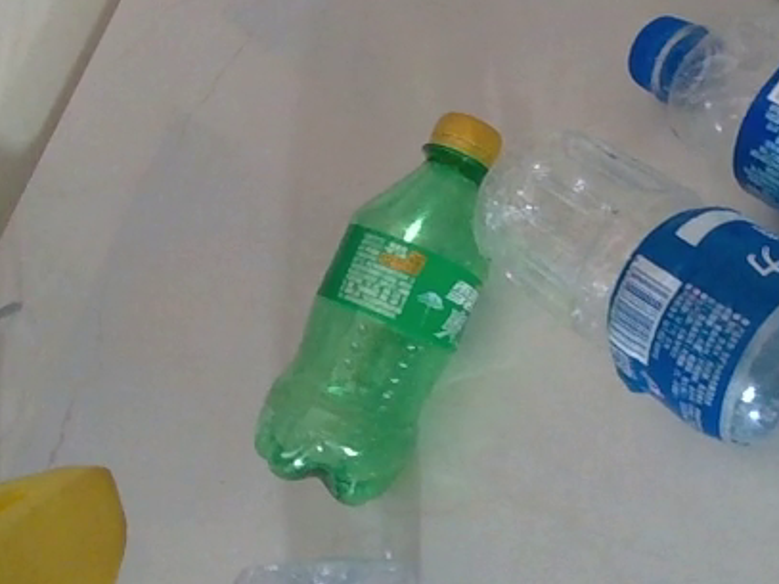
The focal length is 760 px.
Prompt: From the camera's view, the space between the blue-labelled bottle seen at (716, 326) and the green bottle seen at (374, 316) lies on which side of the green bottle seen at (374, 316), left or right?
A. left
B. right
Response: B

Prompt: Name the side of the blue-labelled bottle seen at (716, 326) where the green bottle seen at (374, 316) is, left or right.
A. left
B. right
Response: A

